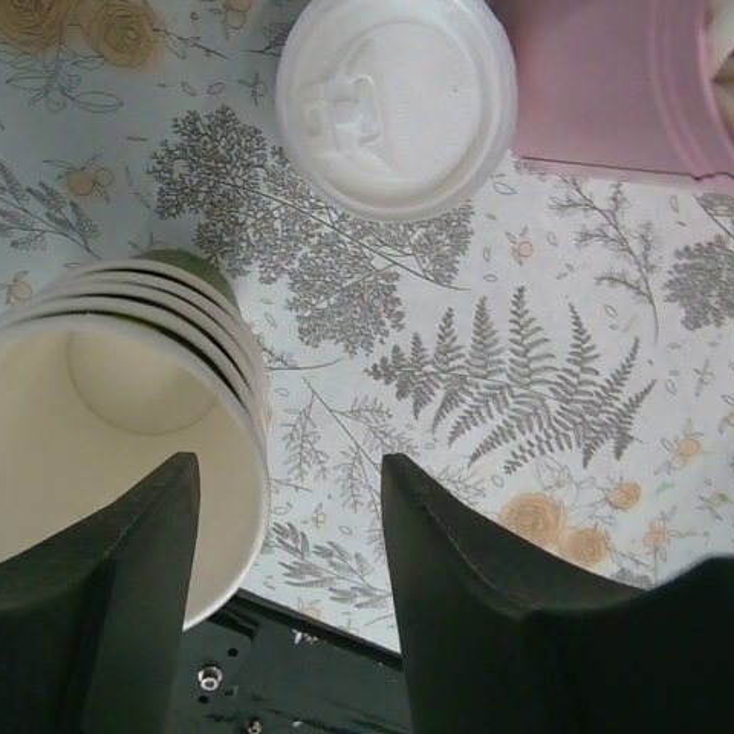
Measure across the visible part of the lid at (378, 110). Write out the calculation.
Real size ≈ 9.2 cm
Endpoints: (277, 110), (516, 110)
Size in pixels = 516 - 277 = 239 px
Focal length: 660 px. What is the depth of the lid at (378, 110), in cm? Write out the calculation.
Distance from the camera = focal length × real size / size in pixels = 660 × 9.2 / 239 = 25.4 cm
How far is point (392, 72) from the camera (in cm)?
25.1
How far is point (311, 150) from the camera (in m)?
0.25
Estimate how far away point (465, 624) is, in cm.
7.0
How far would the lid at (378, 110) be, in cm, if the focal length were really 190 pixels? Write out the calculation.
Distance from the camera = focal length × real size / size in pixels = 190 × 9.2 / 239 = 7.3 cm
